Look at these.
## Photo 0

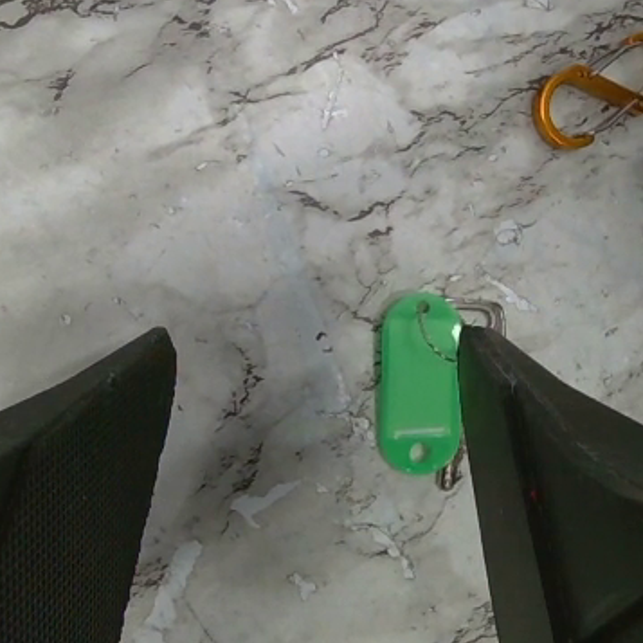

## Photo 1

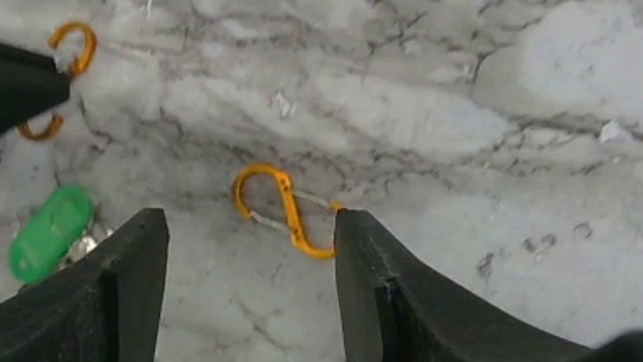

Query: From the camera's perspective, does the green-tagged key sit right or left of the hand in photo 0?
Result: Right.
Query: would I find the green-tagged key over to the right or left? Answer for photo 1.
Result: Left.
